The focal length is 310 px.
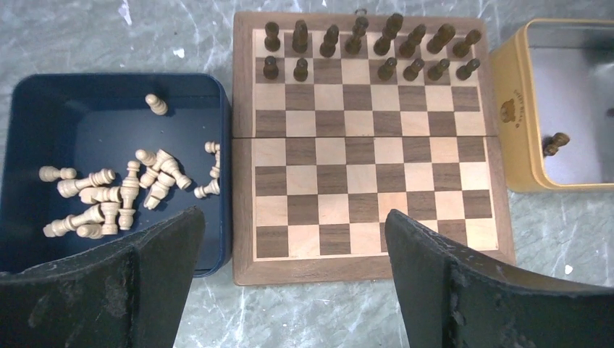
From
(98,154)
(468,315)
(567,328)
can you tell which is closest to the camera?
(567,328)

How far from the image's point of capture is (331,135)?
32.4 cm

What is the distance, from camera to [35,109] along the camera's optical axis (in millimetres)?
293

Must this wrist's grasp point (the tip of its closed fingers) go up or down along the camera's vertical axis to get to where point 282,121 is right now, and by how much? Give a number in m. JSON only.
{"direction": "up", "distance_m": 0.073}

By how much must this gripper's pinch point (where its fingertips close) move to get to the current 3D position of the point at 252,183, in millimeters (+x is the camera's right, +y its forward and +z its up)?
(-47, 160, 10)

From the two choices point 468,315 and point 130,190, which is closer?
point 468,315

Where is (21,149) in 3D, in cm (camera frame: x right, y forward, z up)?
(-25.7, 27.8, 2.4)

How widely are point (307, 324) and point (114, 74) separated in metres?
0.30

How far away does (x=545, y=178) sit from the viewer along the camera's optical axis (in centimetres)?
30.7

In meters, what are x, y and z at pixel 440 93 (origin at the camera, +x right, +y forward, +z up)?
(0.148, 0.343, 0.090)

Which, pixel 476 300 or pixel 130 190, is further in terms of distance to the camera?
pixel 130 190

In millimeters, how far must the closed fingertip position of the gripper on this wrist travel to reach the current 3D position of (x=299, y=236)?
162

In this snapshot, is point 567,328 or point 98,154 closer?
point 567,328

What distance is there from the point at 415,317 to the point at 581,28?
0.42 metres

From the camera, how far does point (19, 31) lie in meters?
0.34

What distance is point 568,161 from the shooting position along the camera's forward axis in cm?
36.9

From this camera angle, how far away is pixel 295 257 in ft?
0.99

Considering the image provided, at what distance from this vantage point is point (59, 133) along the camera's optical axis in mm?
321

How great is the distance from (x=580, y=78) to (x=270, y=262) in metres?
0.44

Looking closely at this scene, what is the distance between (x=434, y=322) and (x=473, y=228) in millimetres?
268

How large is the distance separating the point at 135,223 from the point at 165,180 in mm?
55

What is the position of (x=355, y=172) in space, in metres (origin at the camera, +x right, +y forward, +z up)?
(0.051, 0.320, 0.003)

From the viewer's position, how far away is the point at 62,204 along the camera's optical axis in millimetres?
312

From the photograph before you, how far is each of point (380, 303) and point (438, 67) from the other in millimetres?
255

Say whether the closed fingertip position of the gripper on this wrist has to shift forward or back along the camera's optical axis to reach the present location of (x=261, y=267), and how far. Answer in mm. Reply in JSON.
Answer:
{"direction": "forward", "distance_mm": 150}

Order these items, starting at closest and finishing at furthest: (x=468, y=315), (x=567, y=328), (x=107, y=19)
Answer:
1. (x=567, y=328)
2. (x=468, y=315)
3. (x=107, y=19)

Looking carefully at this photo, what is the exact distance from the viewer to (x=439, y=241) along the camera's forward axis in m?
0.10
